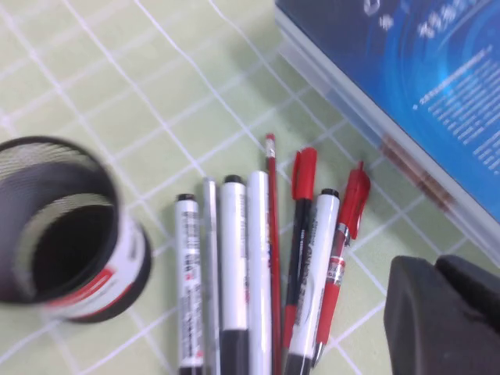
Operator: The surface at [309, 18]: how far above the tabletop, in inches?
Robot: Its height is 2.2in.
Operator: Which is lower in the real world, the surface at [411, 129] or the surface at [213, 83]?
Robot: The surface at [213, 83] is lower.
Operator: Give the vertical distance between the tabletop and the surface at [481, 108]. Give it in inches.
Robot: It's 2.8in up.
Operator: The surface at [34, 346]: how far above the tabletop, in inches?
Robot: Its height is 0.0in.
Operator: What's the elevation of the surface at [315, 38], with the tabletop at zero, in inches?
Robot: It's 2.2in up.
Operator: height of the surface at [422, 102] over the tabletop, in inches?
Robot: Its height is 2.6in.
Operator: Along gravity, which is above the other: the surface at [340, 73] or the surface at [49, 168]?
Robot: It's the surface at [49, 168].
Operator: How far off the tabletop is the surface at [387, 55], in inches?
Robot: It's 2.7in up.
